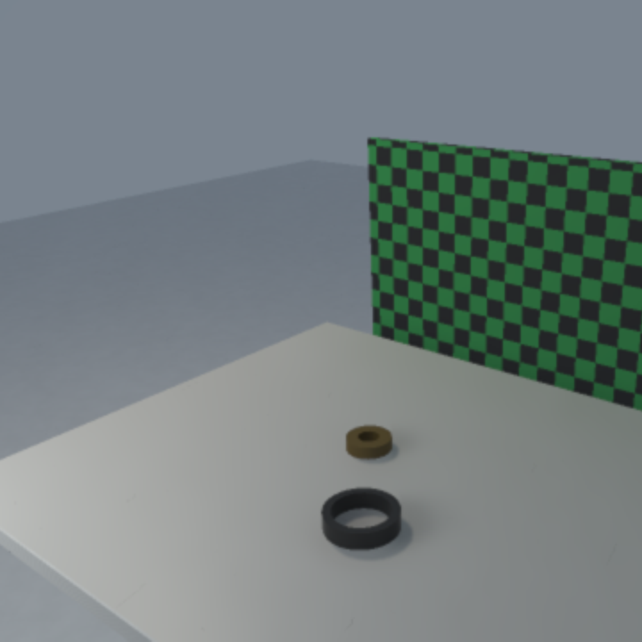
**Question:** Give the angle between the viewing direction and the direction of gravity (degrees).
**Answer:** 70 degrees

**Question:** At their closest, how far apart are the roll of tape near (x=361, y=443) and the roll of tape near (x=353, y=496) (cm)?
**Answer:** 11.1 cm

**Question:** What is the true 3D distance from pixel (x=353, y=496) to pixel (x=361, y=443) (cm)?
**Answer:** 13.9 cm

